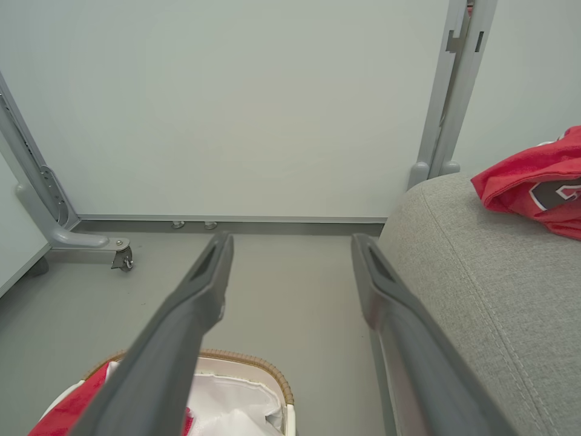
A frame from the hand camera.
Farther one, the basket at x=255, y=363 or the seat at x=508, y=299?
Answer:
the basket
Farther one, the point at x=108, y=266 or the point at x=91, y=54?
Answer:
the point at x=108, y=266
Farther one, the point at x=325, y=278 or the point at x=344, y=396?
Answer:
the point at x=325, y=278
Farther one, the point at x=347, y=376 or the point at x=176, y=37?
Answer:
the point at x=176, y=37
What distance separates the point at x=9, y=311 from the camera? (in m)
Answer:
about 0.677m
Find the distance between the basket at x=255, y=363 and the seat at x=508, y=299. (in m)
Answer:
about 0.313m
